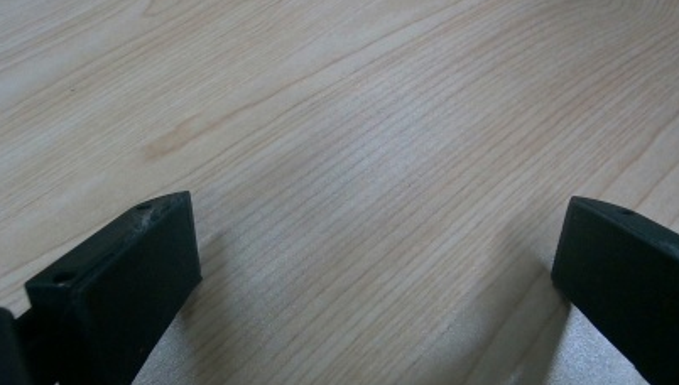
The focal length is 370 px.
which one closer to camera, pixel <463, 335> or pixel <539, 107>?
When pixel <463, 335> and pixel <539, 107> are compared by distance to the camera, the closer is pixel <463, 335>.
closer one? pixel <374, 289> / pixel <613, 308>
In the comparison between pixel <374, 289> and pixel <613, 308>, the closer to the camera is pixel <613, 308>.
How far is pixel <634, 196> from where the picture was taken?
Measured from the camera, pixel <634, 196> is 0.104 metres away.
